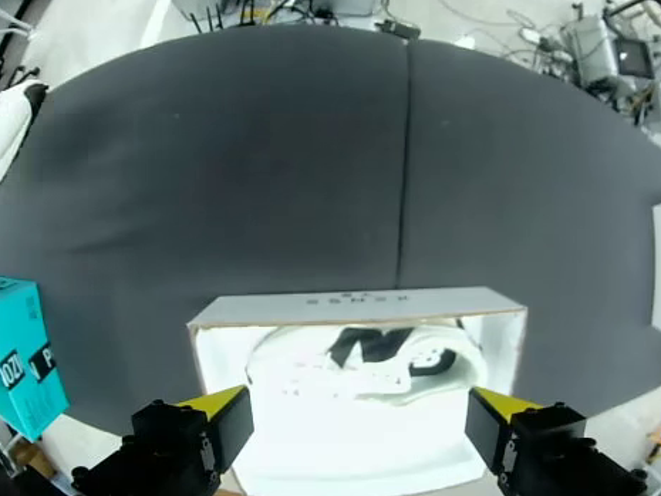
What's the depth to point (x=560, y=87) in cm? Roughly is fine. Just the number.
35
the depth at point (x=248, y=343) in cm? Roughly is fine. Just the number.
37
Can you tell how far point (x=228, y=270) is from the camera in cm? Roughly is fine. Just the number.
38
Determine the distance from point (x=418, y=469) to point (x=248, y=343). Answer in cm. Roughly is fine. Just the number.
28
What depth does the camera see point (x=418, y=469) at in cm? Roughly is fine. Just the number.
30
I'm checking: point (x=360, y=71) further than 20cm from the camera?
yes
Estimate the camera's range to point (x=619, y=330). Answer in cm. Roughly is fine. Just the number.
39
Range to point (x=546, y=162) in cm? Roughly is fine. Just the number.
36
